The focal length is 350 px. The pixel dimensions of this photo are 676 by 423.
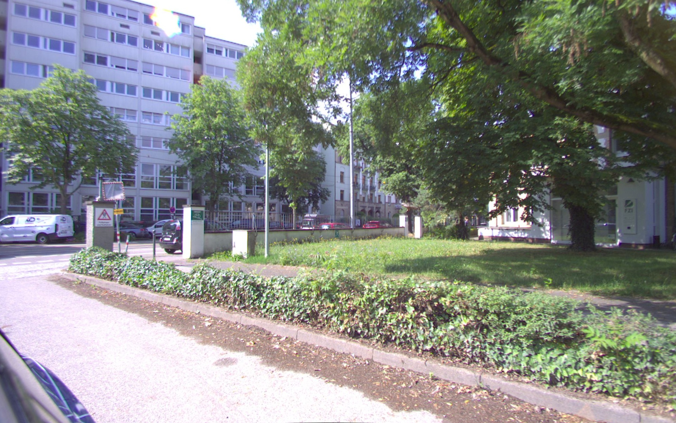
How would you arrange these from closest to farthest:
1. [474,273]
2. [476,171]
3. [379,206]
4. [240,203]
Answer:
[474,273], [476,171], [240,203], [379,206]

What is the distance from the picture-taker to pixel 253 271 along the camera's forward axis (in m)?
9.91

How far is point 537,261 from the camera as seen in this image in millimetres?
10001

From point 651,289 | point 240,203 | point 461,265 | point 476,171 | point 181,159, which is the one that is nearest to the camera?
point 651,289

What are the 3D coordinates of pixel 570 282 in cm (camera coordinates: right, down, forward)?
(448, 132, 663)

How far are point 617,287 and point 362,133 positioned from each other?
5.26m

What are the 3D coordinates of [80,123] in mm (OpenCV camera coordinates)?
(-16909, -5600, 23495)

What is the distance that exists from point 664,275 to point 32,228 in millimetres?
30327

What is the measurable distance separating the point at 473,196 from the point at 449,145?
7.16 ft

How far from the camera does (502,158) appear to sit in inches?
410

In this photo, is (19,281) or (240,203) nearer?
(19,281)

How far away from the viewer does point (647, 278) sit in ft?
22.2

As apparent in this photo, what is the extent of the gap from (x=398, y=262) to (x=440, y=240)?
12729mm

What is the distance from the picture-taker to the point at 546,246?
16821 mm

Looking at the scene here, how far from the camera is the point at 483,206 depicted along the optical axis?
10808mm

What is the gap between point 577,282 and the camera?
273 inches

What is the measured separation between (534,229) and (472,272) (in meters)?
17.0

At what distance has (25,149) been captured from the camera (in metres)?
26.7

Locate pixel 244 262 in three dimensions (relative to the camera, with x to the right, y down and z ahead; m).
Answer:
(-2.90, 1.65, 11.53)

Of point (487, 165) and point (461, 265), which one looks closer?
point (461, 265)

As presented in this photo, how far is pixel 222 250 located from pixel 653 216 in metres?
18.9

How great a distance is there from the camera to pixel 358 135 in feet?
19.1

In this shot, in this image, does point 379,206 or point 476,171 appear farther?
point 379,206
